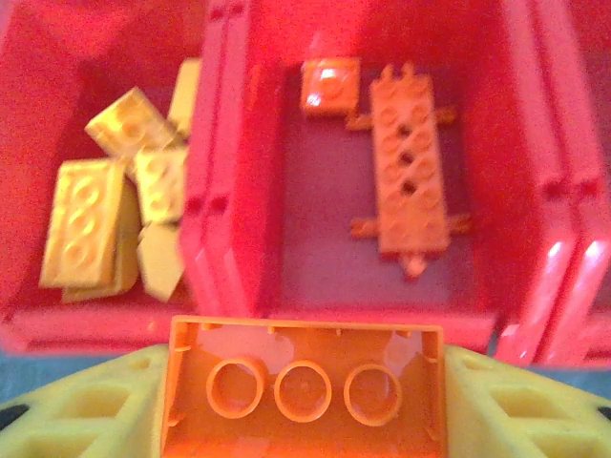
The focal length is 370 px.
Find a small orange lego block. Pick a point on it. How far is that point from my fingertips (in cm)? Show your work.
Where the fingertips would meet: pixel (310, 366), depth ≈ 9.3 cm
Small orange lego block: pixel (329, 86), depth ≈ 21.4 cm
Ahead = object depth - fingertip depth = 21.4 - 9.3 = 12.1 cm
Right of the fingertips ≈ 1.1 cm
Down from the fingertips ≈ -11.5 cm
Distance = √(ahead² + right² + down²) = √(12.1² + 1.1² + (-11.5)²) = 16.7 cm
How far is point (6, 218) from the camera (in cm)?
17.5
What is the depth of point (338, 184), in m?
0.211
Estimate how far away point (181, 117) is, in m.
0.202
